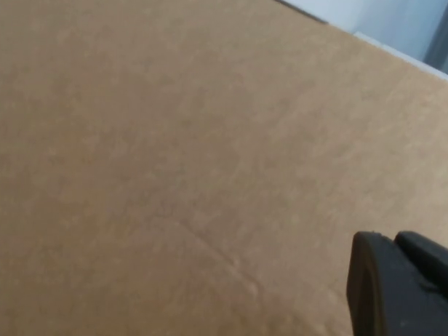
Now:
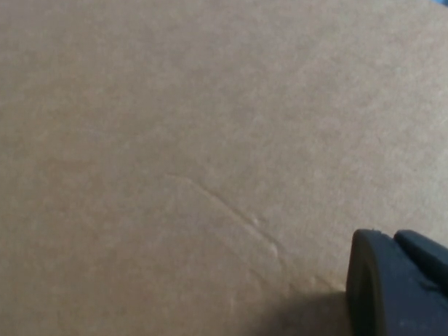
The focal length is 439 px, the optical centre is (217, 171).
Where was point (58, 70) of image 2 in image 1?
[58, 118]
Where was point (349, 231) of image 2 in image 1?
[323, 273]
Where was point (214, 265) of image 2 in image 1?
[197, 303]
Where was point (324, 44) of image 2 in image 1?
[303, 99]
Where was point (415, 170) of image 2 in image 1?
[384, 216]
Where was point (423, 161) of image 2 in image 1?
[391, 208]
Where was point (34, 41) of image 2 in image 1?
[37, 92]
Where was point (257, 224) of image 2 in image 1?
[238, 265]
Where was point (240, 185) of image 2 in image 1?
[223, 228]
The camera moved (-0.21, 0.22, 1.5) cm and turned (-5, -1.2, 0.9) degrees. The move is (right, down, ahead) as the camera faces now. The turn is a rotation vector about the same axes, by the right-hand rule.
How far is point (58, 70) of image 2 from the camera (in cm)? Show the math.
Match in image 1: (58, 118)
Lens distortion: small
Without the rotation = (58, 118) rotated by (5, 1.2, -0.9) degrees = (65, 82)
Disparity in y = 82 − 70 = 12 px
Pixels from centre = 82 − 171 = -89 px
Depth = (focal length × move down − pixels from centre × move ahead) ÷ disparity = (439 × 0.22 − (-89) × 1.5) ÷ 12 = (96.58 − (-133.5)) ÷ 12 = 230.08 ÷ 12 = 19.2 cm
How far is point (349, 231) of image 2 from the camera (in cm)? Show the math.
Match in image 1: (323, 273)
Lens distortion: small
Without the rotation = (323, 273) rotated by (5, 1.2, -0.9) degrees = (332, 232)
Disparity in x = 332 − 349 = -17 px
Pixels from centre = 332 − 217 = 115 px
Depth = (focal length × move right − pixels from centre × move ahead) ÷ disparity = (439 × (-0.21) − 115 × 1.5) ÷ (-17) = (-92.19 − 172.5) ÷ (-17) = -264.69 ÷ (-17) = 15.6 cm
